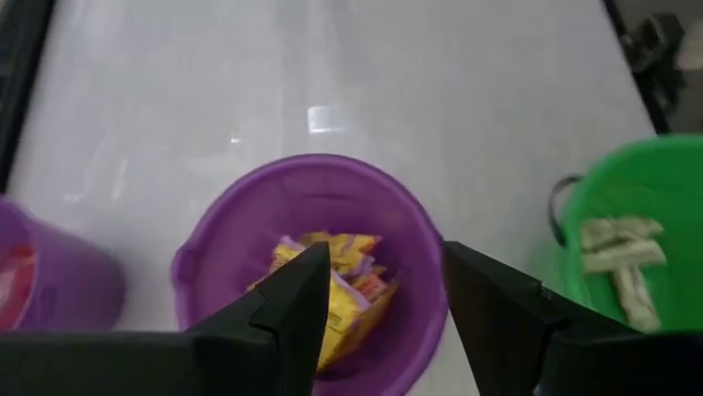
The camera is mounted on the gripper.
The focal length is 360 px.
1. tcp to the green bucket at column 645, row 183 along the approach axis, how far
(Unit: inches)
Around 5.9in
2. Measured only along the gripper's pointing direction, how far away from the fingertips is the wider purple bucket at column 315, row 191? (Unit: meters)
Around 0.158m
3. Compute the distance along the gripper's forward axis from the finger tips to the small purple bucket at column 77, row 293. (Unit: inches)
Around 5.5in
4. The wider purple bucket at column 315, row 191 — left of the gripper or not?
Yes
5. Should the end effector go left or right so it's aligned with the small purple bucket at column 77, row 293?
Left
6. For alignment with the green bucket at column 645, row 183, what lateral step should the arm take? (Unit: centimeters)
Right: 20.2cm
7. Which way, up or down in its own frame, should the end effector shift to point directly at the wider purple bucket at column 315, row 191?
Down
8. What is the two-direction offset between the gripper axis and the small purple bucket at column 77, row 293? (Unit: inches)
Left: 9.1in, down: 4.2in
